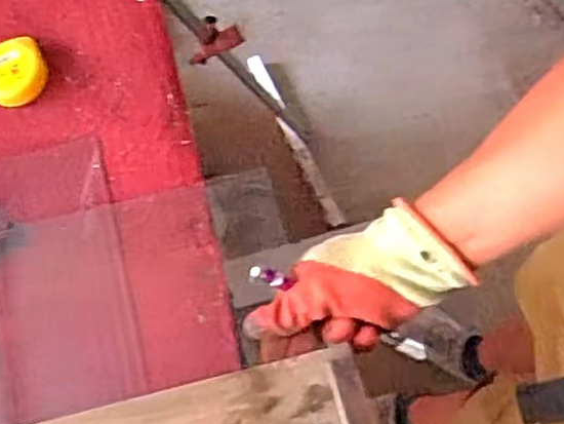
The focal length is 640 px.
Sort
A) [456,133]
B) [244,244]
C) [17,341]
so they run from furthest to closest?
[456,133] > [244,244] > [17,341]

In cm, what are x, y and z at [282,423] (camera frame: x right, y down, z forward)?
(-0.2, 16.6, 54.9)

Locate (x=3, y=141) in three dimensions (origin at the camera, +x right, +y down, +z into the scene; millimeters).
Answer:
(-283, -70, 619)

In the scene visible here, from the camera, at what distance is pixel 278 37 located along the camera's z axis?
5.358 ft

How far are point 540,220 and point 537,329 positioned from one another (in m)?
0.35

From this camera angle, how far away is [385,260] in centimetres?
54.8

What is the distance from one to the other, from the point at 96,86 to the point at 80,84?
19mm

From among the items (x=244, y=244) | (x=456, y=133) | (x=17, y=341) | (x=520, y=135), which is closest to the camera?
(x=520, y=135)

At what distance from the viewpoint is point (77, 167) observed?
616 millimetres

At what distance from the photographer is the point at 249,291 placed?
138.3cm

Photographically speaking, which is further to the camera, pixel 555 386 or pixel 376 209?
pixel 376 209

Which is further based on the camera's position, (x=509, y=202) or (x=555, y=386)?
(x=555, y=386)

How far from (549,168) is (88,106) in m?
0.42

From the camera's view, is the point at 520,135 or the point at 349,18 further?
the point at 349,18

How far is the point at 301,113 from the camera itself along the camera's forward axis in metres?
1.54

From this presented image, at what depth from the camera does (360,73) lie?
5.352 feet

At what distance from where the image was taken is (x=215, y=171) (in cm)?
145.9

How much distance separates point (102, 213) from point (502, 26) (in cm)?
142.2

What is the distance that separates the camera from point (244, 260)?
1429 millimetres

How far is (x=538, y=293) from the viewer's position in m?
0.82

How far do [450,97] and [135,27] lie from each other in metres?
1.12

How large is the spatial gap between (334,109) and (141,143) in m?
0.99

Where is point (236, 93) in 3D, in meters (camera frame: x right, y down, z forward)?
(-0.107, -0.278, 1.489)
